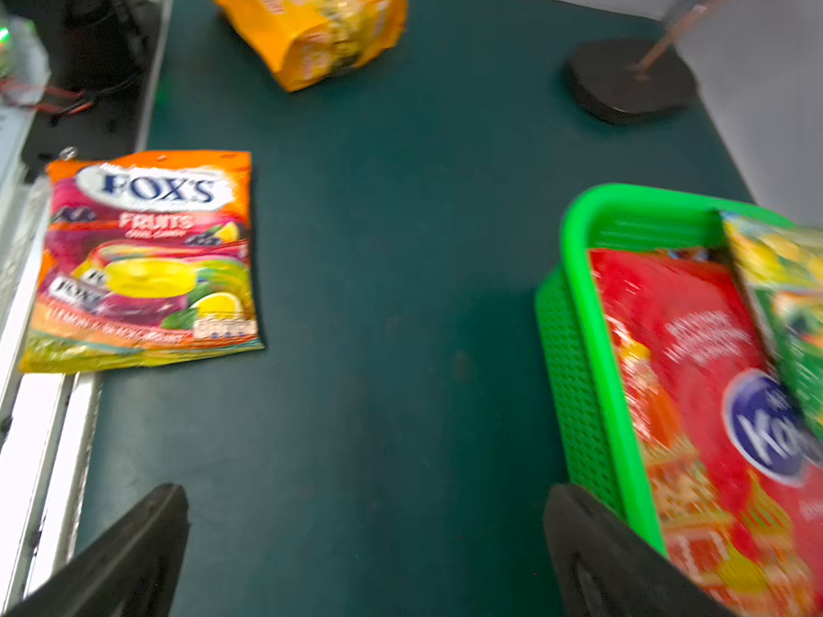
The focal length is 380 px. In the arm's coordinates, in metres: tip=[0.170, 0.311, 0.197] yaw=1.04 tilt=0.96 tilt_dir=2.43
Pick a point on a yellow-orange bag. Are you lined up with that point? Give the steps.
Yellow-orange bag: at (318, 19)
Where the gripper would land if lowered straight down: (292, 502)
Error right in the picture: about -0.018 m (measured in the arm's xy plane; from this camera angle, the point appears right of the landing spot)
Error up in the picture: about 0.392 m
Picture right, in the arm's axes = (cos(yaw), sin(yaw)) = (cos(1.04), sin(1.04)) = (0.506, 0.862)
Picture up, in the arm's axes = (-sin(yaw), cos(yaw)) = (-0.862, 0.506)
Move = error right * picture right + error up * picture up = -0.018 * (0.506, 0.862) + 0.392 * (-0.862, 0.506) = (-0.347, 0.183) m
Goal = tip + move = (0.170, 0.311) + (-0.347, 0.183) = (-0.177, 0.494) m
Length of the move = sqrt((-0.347)^2 + 0.183^2) = 0.392 m
Lined up (within 0.02 m)? 0.392 >= 0.02, so no
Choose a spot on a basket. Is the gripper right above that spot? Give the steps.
Basket: at (626, 217)
Where the gripper would land if lowered straight down: (292, 502)
Error right in the picture: about 0.240 m
Error up in the picture: about 0.194 m
Picture right, in the arm's axes = (cos(yaw), sin(yaw)) = (cos(1.04), sin(1.04)) = (0.506, 0.862)
Picture up, in the arm's axes = (-sin(yaw), cos(yaw)) = (-0.862, 0.506)
Move = error right * picture right + error up * picture up = 0.240 * (0.506, 0.862) + 0.194 * (-0.862, 0.506) = (-0.046, 0.305) m
Goal = tip + move = (0.170, 0.311) + (-0.046, 0.305) = (0.124, 0.616) m
Length of the move = sqrt((-0.046)^2 + 0.305^2) = 0.308 m
Lined up (within 0.02 m)? 0.308 >= 0.02, so no
